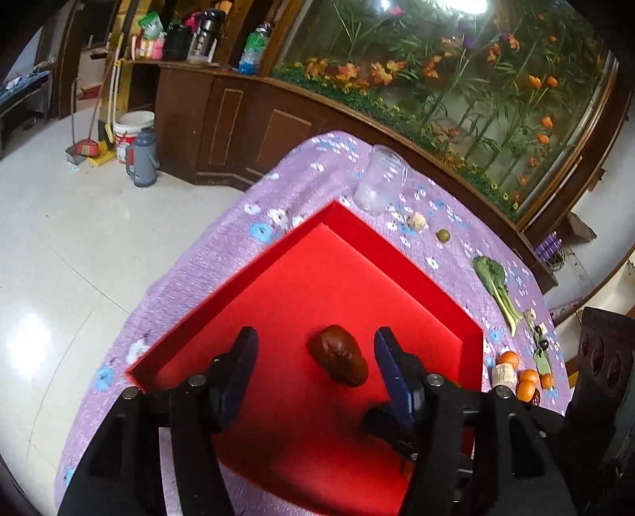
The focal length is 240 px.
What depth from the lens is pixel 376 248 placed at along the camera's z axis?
253mm

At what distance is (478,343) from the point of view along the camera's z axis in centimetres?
22.6

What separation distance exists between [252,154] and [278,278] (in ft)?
4.40

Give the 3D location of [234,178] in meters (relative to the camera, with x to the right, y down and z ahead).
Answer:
(-0.524, -0.572, 1.425)

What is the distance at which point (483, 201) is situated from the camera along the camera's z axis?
1149mm

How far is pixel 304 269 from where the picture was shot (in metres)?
0.21

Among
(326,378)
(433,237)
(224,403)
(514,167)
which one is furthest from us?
(514,167)

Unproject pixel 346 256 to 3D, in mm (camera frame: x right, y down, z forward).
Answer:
(31, -11, 250)

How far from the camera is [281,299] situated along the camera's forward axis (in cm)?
18.5

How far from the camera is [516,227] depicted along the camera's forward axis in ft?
3.92

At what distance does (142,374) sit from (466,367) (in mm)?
289

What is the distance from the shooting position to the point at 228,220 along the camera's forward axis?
0.747ft

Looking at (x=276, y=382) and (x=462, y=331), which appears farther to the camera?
(x=462, y=331)

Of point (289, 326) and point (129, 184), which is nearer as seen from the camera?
point (289, 326)

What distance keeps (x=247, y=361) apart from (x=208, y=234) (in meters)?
0.15

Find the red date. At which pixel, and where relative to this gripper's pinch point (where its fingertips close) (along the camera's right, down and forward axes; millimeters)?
(339,360), offset (15, 25, 18)

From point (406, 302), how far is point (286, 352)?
0.493 ft

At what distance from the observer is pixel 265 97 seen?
1048 millimetres
